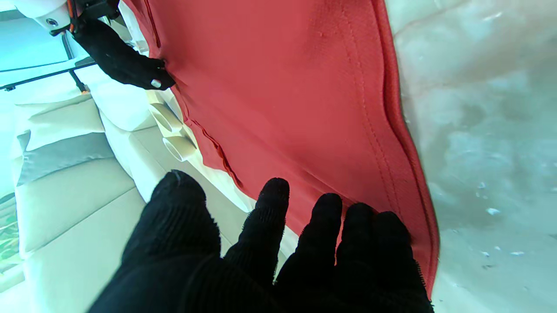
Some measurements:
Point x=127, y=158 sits 0.65 m from the camera.
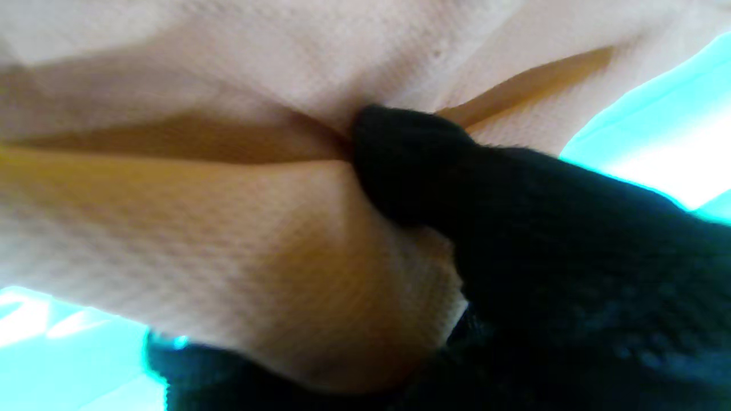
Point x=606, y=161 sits 0.22 m from the camera.
